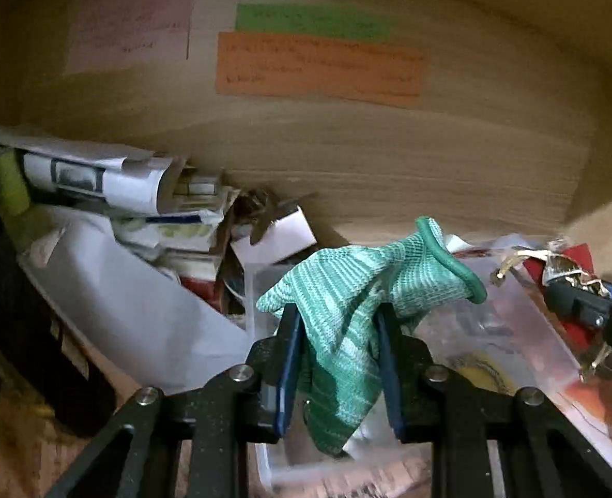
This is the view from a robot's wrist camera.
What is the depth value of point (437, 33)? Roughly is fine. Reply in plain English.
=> Roughly 24 cm.
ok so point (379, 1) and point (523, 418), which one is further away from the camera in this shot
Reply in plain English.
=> Point (379, 1) is the more distant one.
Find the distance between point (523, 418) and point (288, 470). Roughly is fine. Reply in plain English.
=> It's about 12 cm.
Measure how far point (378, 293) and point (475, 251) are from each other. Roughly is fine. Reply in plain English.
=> 38 cm
